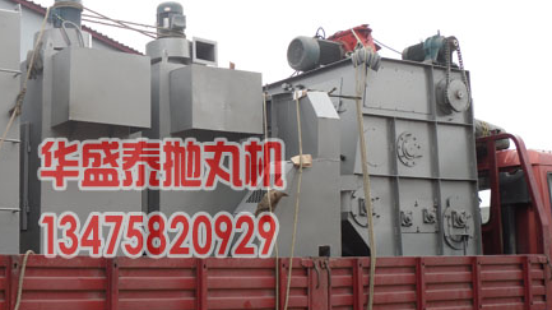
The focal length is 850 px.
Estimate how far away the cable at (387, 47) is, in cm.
805.0
